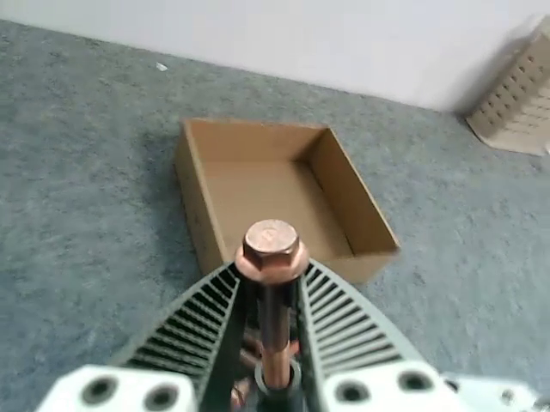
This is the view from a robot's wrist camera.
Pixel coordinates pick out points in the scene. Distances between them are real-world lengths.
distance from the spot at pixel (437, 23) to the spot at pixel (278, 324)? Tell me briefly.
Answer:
Close to 20.6 inches.
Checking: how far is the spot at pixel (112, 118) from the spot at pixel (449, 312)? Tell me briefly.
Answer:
They're about 14.3 inches apart.
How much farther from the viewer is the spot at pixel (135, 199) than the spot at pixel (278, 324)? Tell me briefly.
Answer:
7.8 inches.
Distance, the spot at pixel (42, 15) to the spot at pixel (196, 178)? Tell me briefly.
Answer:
~10.9 inches
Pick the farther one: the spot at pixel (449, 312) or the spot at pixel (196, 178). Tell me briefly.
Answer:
I'd go with the spot at pixel (449, 312).
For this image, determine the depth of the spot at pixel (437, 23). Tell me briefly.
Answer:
20.1 inches or so.
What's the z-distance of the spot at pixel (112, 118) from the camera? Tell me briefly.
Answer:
Depth: 14.4 inches.
